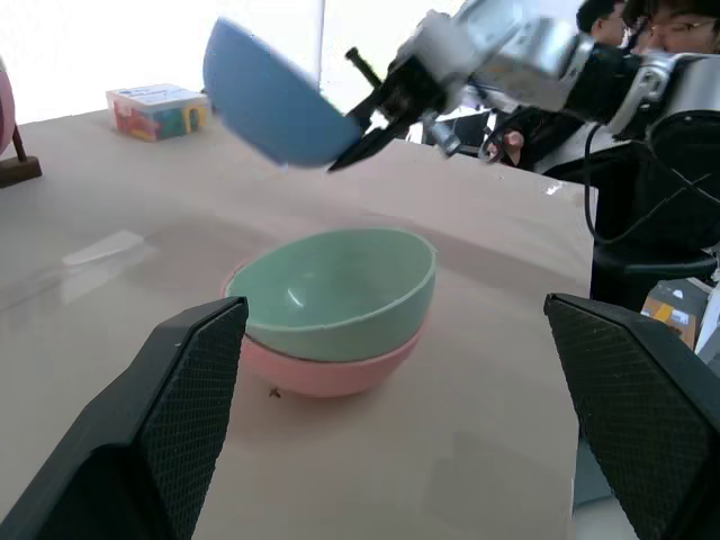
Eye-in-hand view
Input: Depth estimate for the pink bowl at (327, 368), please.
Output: 9 inches
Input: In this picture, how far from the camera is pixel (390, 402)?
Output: 11 inches
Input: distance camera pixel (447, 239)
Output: 19 inches
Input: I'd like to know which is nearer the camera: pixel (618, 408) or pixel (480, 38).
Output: Pixel (618, 408)
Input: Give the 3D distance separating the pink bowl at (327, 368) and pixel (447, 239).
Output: 12 inches
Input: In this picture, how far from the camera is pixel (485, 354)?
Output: 13 inches
